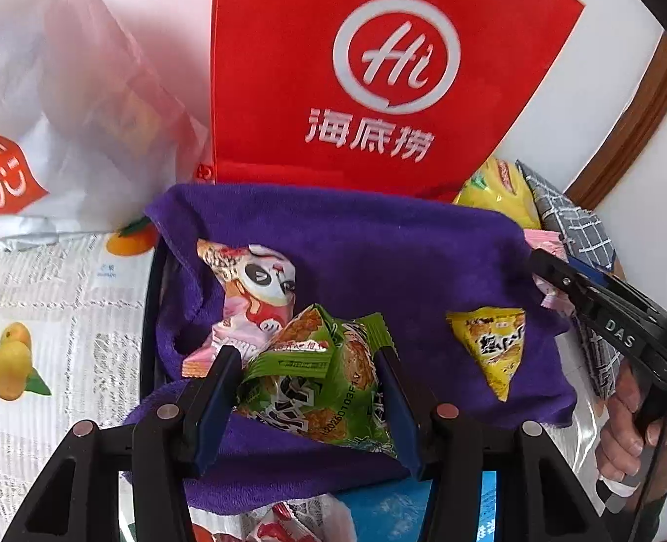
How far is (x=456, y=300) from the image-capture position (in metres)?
0.256

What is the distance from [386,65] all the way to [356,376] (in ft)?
0.574

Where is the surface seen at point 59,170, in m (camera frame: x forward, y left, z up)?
(0.119, 0.164, 0.063)

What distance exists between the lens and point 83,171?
134mm

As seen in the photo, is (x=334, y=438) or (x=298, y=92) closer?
(x=334, y=438)

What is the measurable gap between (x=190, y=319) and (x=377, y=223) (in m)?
0.174

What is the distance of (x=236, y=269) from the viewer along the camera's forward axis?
0.153 meters

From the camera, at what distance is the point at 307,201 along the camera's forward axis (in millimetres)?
236

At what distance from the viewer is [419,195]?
261mm

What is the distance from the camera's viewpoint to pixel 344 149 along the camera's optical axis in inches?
8.37

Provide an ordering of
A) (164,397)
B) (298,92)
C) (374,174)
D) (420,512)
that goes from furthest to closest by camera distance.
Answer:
(374,174), (298,92), (164,397), (420,512)

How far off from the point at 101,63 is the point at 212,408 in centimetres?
19.5

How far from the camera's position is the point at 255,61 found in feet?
0.468

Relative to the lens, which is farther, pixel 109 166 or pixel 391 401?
pixel 109 166

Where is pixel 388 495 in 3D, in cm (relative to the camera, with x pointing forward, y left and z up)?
(11.9, -3.0, -11.1)

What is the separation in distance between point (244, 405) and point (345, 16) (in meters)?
0.195

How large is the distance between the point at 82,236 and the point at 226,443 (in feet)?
0.670

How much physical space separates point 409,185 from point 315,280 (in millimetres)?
116

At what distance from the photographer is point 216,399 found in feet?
0.246

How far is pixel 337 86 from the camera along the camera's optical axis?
0.167 m

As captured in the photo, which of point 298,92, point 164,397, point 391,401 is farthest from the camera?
point 298,92

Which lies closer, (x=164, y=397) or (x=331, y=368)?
(x=331, y=368)

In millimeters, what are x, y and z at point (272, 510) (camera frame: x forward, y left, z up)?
(137, 33, -144)
